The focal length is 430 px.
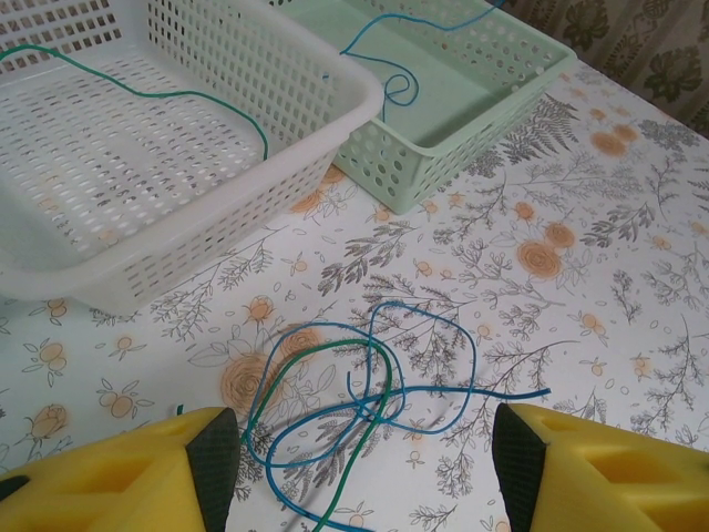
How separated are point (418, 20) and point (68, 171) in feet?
1.374

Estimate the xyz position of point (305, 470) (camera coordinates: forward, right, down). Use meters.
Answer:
(0.256, -0.032, 0.121)

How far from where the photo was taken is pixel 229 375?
0.281 meters

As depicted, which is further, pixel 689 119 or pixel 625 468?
pixel 689 119

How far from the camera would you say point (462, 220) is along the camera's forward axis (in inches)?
15.34

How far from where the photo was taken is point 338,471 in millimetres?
258

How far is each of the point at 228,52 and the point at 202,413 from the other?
37.8 cm

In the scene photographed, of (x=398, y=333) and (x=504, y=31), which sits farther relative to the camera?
(x=504, y=31)

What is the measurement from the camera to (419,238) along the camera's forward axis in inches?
14.55

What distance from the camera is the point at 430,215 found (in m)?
0.387

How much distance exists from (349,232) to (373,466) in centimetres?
18.2

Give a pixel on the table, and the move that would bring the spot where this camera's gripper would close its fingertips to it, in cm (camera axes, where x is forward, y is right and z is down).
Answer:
[620, 333], offset (25.1, 21.0, 1.9)

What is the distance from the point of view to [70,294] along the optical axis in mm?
188

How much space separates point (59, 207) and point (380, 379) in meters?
0.276

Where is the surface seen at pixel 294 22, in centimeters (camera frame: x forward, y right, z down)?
(33.8, -5.1, -19.2)

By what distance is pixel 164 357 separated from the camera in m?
0.281

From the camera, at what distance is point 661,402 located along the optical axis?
0.314 m

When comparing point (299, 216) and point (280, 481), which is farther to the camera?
point (299, 216)
